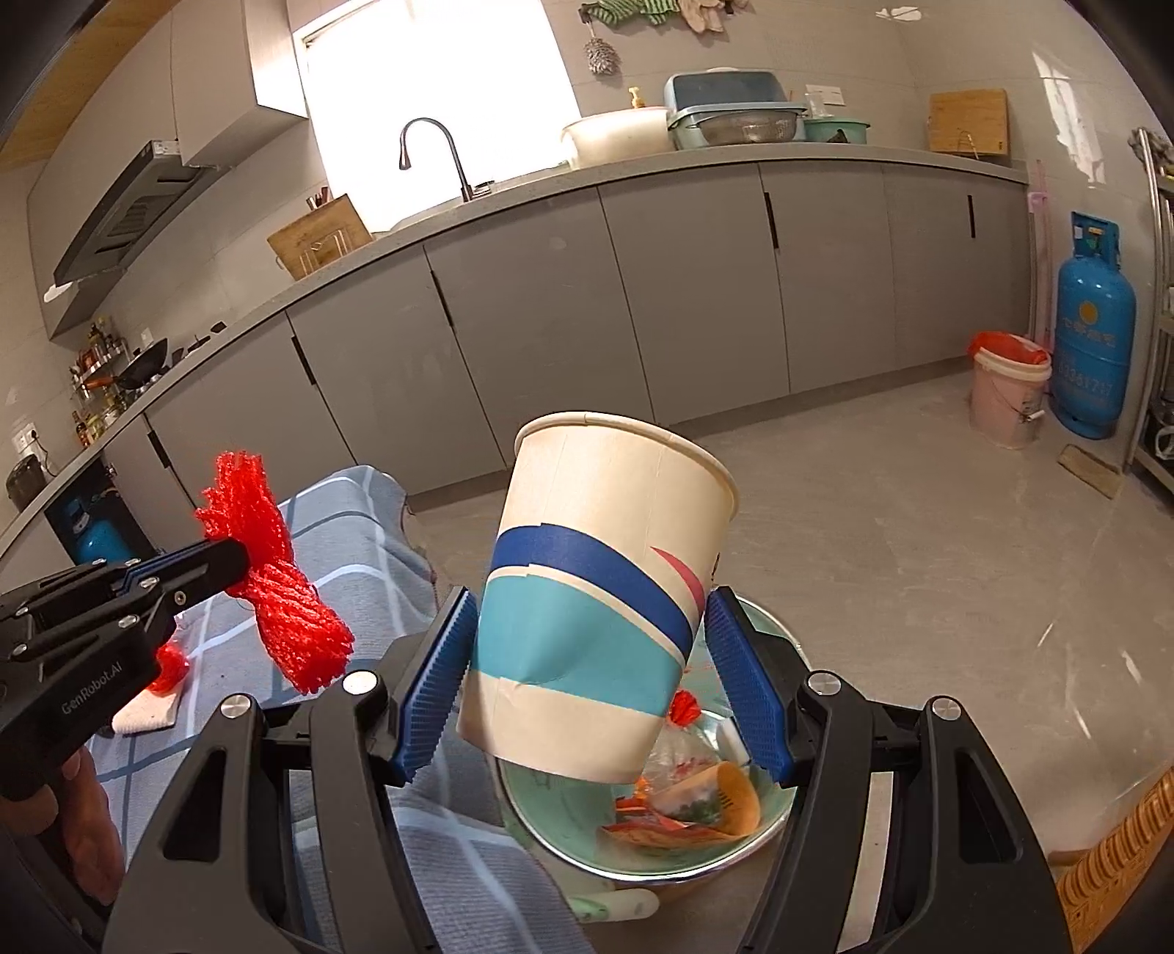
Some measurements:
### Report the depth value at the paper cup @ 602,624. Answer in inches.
In camera coordinates, the paper cup @ 602,624 has a depth of 3.7 in.

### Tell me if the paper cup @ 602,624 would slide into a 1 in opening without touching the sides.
no

